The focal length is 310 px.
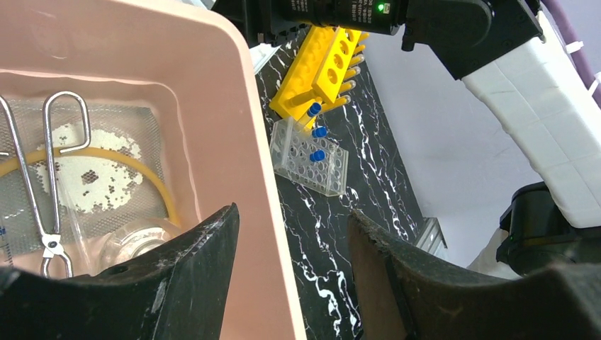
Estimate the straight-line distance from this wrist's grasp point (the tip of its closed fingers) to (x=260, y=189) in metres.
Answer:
0.09

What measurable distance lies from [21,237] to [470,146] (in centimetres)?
72.2

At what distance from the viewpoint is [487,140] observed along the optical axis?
622 mm

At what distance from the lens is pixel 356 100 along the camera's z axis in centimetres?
61.5

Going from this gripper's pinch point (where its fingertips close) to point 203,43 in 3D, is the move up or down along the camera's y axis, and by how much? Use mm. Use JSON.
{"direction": "up", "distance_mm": 121}

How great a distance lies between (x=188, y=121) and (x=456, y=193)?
2.102 feet

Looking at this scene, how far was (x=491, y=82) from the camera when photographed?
0.23 metres

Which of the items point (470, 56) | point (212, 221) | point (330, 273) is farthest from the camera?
point (330, 273)

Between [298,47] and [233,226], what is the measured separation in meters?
0.45

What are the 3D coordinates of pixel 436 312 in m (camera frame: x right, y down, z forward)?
(0.024, 0.024, 0.052)

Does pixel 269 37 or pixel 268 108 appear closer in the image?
pixel 269 37

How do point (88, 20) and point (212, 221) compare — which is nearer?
point (212, 221)

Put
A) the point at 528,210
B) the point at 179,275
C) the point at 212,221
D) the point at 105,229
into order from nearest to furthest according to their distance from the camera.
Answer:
the point at 179,275
the point at 212,221
the point at 105,229
the point at 528,210

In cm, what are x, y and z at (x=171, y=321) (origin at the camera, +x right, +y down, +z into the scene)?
(-2.9, 3.4, 7.1)

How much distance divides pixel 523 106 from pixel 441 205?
0.56m

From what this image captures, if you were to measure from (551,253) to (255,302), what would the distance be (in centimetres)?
28.5

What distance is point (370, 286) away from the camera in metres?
0.10

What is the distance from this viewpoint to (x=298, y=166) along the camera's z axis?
0.43m

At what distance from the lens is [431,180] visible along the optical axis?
0.73 metres

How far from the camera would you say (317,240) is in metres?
0.47

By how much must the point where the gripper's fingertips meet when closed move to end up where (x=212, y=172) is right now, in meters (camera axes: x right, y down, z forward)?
(-0.073, -0.019, 0.129)

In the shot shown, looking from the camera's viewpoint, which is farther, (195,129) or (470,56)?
(195,129)

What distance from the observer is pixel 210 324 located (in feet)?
0.33

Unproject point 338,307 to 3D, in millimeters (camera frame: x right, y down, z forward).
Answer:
(69, 214, 484)

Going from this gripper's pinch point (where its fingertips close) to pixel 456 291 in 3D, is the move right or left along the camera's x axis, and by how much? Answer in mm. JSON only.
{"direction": "right", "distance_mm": 26}

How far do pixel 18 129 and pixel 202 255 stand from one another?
9.26 inches

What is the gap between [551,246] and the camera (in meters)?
0.29
